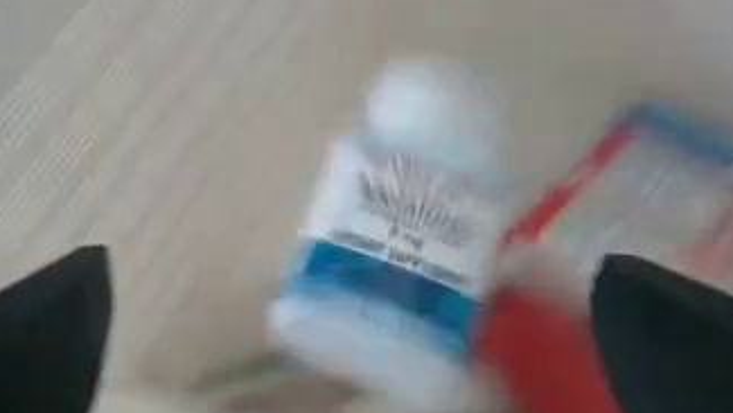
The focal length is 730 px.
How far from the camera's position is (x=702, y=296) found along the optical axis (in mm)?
94

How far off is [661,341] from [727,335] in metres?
0.011

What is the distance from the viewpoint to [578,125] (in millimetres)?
409

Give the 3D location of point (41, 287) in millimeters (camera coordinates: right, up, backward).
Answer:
(-40, -10, -86)

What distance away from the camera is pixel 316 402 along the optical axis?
33.8cm

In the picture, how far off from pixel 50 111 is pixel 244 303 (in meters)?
0.163

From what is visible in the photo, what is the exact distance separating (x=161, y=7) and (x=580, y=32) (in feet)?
0.746

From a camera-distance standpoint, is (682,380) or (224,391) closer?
(682,380)

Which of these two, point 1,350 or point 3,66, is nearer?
point 1,350

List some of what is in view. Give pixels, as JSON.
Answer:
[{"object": "blue label", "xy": [393, 247]}]

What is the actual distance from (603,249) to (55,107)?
0.229 meters

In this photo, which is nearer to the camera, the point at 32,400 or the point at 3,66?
the point at 32,400

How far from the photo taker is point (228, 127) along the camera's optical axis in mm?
346

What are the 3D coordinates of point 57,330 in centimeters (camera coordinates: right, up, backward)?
(-3.6, -1.5, -8.3)

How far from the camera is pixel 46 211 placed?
257mm

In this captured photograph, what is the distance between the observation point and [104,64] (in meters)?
0.259

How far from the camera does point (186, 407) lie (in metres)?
0.327

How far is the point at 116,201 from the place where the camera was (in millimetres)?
291
